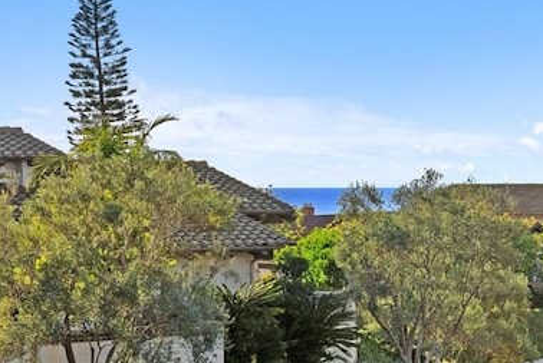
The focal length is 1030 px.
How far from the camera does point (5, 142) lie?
80.3 ft

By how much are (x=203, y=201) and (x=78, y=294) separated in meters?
2.02

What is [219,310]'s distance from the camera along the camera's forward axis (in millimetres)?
13246

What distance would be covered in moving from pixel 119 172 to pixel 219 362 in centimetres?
507

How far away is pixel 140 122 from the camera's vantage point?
2017 centimetres

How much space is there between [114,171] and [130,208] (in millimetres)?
540

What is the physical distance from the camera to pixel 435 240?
20593 millimetres

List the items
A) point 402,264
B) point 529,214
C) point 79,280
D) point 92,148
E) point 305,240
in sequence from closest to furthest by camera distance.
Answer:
point 79,280 → point 92,148 → point 402,264 → point 305,240 → point 529,214

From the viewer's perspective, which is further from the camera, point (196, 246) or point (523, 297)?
point (523, 297)

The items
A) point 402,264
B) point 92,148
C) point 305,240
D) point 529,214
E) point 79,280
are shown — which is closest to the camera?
point 79,280

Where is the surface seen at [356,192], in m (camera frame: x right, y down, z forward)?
(1.81, 0.25, 21.71)

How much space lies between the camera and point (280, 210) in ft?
81.2

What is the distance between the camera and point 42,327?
1233 centimetres

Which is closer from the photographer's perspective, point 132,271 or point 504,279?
point 132,271

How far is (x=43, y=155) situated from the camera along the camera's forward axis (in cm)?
2244

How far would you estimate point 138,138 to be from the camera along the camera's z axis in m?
17.0

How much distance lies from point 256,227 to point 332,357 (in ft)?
11.1

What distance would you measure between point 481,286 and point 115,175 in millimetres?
10639

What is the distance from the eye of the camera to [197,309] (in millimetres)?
12688

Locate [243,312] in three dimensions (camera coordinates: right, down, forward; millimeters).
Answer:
(-476, 2243, 17769)

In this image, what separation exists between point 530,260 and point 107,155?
1129 cm

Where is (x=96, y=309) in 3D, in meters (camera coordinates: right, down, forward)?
(-2.04, 1.50, 12.26)

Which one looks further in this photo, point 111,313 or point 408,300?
point 408,300
